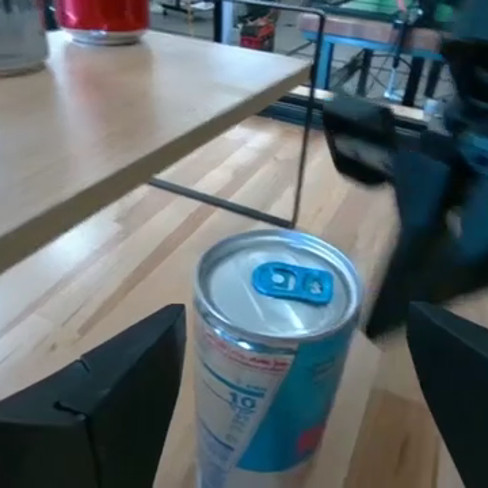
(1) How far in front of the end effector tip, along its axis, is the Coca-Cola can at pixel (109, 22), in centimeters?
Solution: 24.1 cm.
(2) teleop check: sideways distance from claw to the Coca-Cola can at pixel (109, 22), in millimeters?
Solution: Left: 116 mm.
